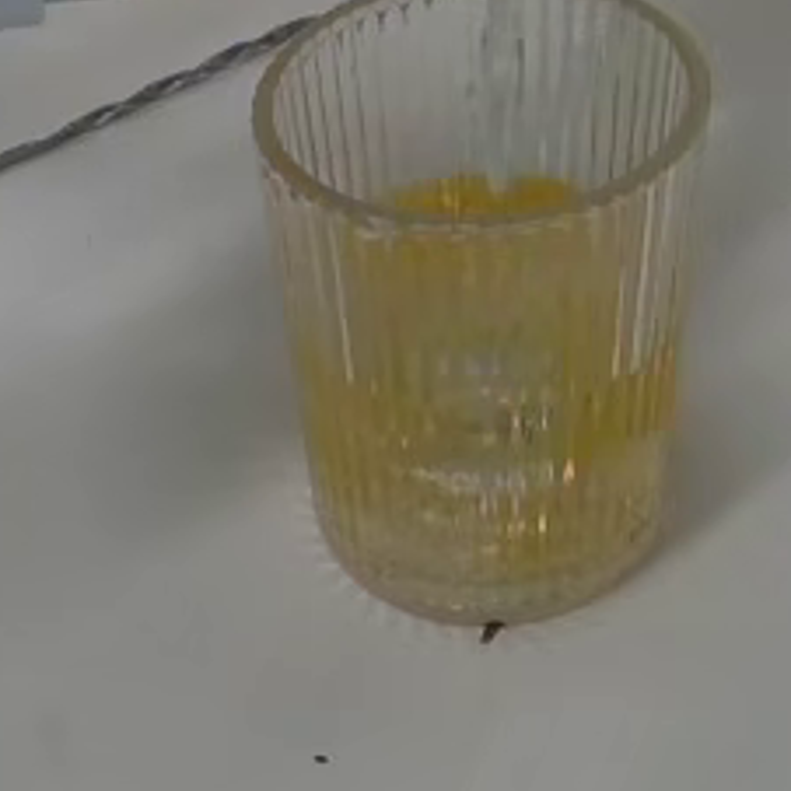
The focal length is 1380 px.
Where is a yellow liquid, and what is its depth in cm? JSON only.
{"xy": [442, 341], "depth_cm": 21.2}
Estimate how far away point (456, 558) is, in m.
0.240
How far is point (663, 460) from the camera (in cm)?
24.6
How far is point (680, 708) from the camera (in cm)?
22.5
